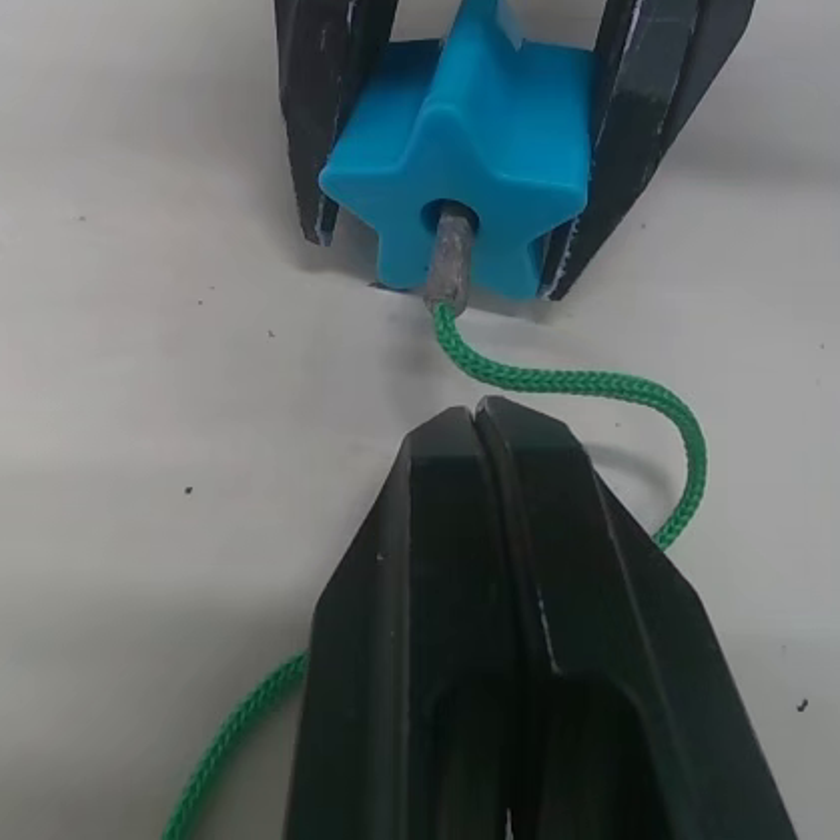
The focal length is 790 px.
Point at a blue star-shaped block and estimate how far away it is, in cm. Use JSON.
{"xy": [472, 119], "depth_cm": 9.3}
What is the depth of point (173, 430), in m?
0.103
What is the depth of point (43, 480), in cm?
9.8
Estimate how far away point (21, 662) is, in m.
0.088
